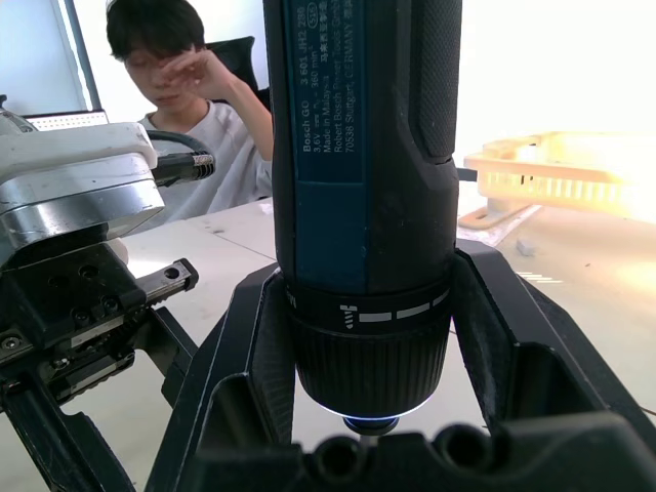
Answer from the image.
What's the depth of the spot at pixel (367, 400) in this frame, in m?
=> About 0.084m.
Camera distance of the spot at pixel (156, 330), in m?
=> About 0.151m.
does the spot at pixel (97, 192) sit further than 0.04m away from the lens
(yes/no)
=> Yes.
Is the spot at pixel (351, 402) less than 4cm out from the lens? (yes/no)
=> No.
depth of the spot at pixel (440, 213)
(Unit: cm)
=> About 7.1cm.
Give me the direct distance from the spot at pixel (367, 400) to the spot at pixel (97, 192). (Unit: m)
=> About 0.085m.
